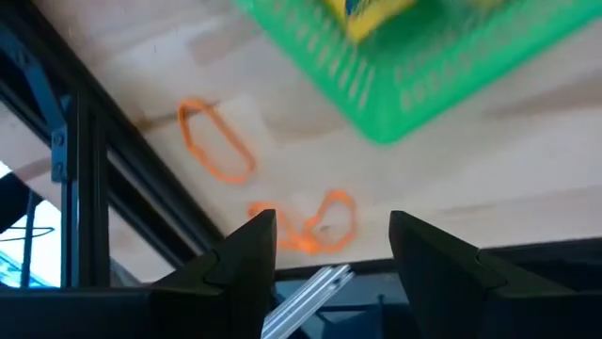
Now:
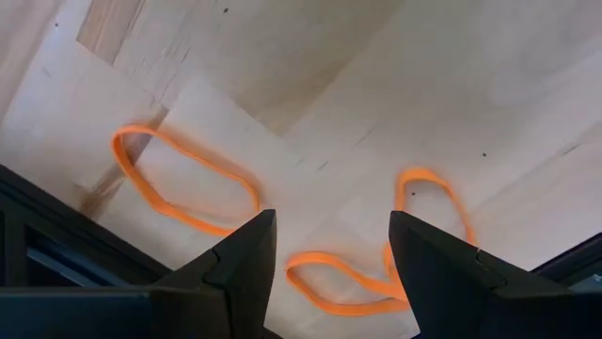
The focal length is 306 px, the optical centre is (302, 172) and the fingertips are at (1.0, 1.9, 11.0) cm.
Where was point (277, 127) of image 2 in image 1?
[279, 142]
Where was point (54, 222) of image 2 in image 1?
[120, 129]
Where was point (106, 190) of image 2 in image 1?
[159, 122]
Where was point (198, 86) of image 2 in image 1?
[244, 101]
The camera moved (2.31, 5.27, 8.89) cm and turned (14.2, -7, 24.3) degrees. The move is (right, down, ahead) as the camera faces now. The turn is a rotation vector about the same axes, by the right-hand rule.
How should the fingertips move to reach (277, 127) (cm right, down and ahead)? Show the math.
In image 1: (279, 142)
Lens distortion: small
Without the rotation = (279, 142) rotated by (-14.2, 7, -24.3) degrees = (321, 220)
Shift in y = 220 - 127 = 93 px
Pixels from centre = 220 - 172 = 48 px
Depth = (focal length * move down - pixels from centre * move ahead) / shift = (306 * 5.27 - 48 * 8.89) / 93 = (1612.62 - 426.72) / 93 = 1185.9 / 93 = 12.8 cm
Right of the camera = (x - centre x) * depth / focal length = (277 - 302) * 12.8 / 306 = -1.0 cm
Down from the camera = (y - centre y) * depth / focal length = (127 - 172) * 12.8 / 306 = -1.9 cm
Offset = (right, down, depth) - fingertips = (-1.0, -1.9, 12.8) - (1.0, 1.9, 11.0) = (-2.0, -3.8, 1.8) cm
Between the fingers? no
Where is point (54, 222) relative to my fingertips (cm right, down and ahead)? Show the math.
In image 1: (120, 129)
Lens distortion: small
Without the rotation = (120, 129) rotated by (-14.2, 7, -24.3) degrees = (177, 272)
Shift in x = 177 - 54 = 123 px
Pixels from centre = 177 - 302 = -125 px
Depth = (focal length * move right - pixels from centre * move ahead) / shift = (306 * 2.31 - (-125) * 8.89) / 123 = (706.86 - (-1111.25)) / 123 = 1818.11 / 123 = 14.8 cm
Right of the camera: about -12.2 cm
Down from the camera: about 2.5 cm
Offset = (right, down, depth) - fingertips = (-12.2, 2.5, 14.8) - (1.0, 1.9, 11.0) = (-13.2, 0.6, 3.8) cm
Between the fingers? no
